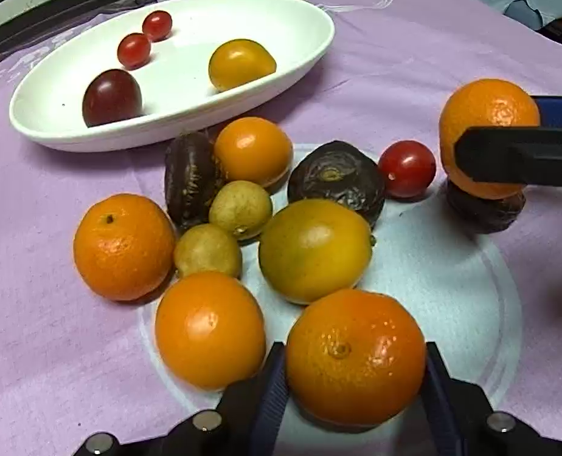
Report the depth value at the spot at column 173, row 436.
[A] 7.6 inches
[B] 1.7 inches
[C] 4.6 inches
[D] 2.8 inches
D

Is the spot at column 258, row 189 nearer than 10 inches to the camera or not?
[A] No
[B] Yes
B

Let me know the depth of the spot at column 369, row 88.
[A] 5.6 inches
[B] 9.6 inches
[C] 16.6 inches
B

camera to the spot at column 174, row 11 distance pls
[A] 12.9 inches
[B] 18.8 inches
A

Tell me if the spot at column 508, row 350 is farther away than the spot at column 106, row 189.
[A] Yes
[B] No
B

